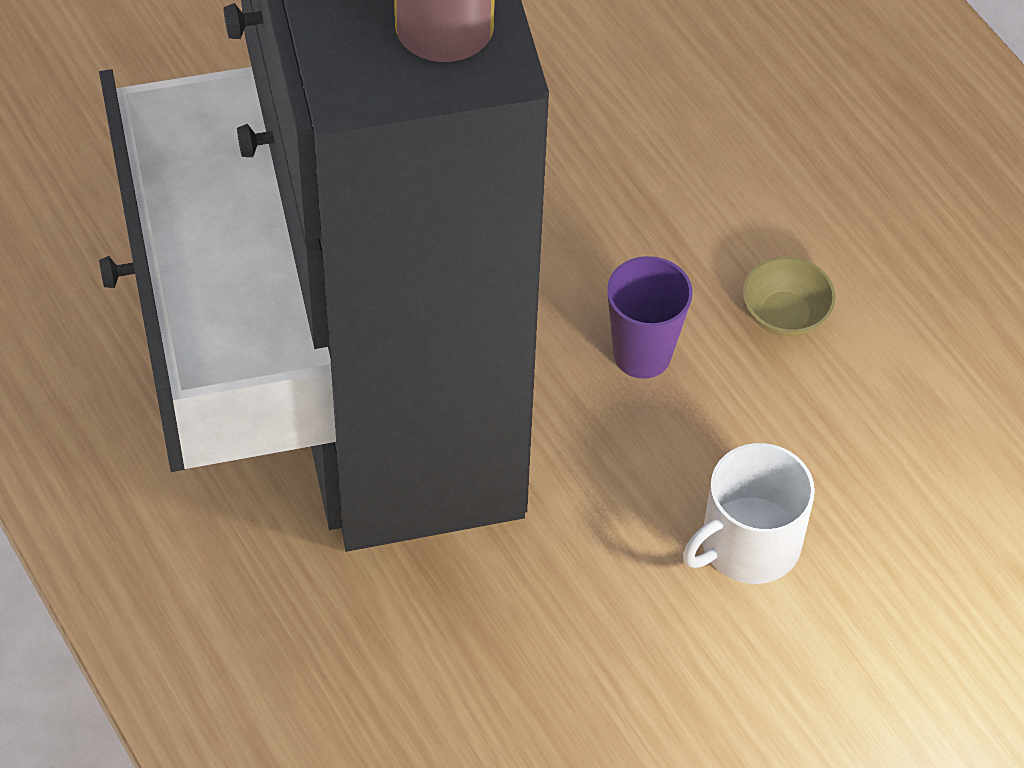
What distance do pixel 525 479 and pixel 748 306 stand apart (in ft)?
0.998

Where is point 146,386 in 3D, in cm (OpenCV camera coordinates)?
(-34.1, 0.2, 234.6)

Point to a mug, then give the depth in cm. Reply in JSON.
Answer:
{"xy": [754, 514], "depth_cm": 227.9}

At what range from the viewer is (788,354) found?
7.810 feet

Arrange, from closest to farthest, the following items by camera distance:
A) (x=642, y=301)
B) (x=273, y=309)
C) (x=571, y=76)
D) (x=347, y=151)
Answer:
(x=347, y=151)
(x=273, y=309)
(x=642, y=301)
(x=571, y=76)

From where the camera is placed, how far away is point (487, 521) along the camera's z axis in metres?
2.266

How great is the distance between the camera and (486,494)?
7.300ft

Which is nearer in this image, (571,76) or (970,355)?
(970,355)

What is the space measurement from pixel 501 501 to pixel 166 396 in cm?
36.3

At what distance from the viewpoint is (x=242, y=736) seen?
2.153 metres

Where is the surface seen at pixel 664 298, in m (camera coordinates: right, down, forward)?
(0.142, -0.080, 2.343)

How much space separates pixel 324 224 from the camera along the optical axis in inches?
72.60

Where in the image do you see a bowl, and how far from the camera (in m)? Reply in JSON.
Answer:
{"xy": [788, 296], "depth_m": 2.412}

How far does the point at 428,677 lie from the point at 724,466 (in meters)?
0.319

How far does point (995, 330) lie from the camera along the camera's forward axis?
2401mm

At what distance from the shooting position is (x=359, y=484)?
2162 millimetres

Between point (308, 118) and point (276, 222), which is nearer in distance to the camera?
point (308, 118)

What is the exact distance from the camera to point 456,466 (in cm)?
217.3

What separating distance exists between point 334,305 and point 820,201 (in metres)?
0.714
